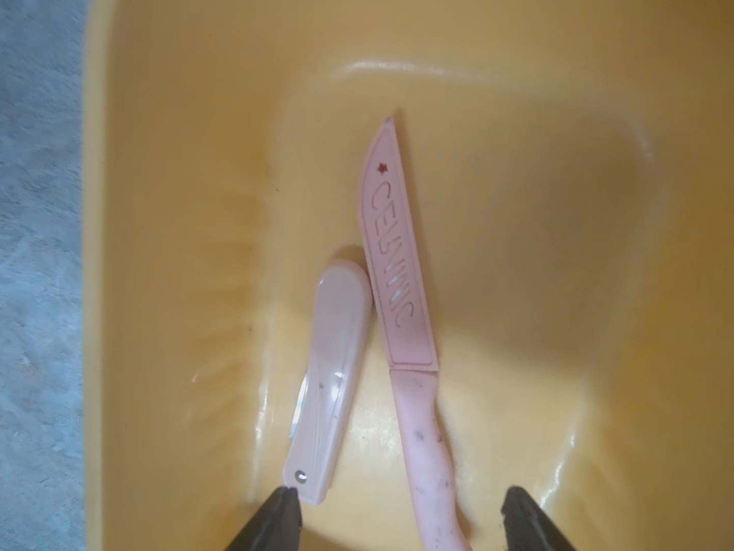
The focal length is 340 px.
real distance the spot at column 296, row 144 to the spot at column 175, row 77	4.9cm
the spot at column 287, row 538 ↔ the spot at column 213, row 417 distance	7.5cm
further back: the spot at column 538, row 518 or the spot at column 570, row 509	the spot at column 570, row 509
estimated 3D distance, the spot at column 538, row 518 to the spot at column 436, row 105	11.9cm
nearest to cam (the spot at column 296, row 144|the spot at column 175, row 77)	the spot at column 175, row 77
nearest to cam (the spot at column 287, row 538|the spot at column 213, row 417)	the spot at column 287, row 538
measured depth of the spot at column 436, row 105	12.3cm
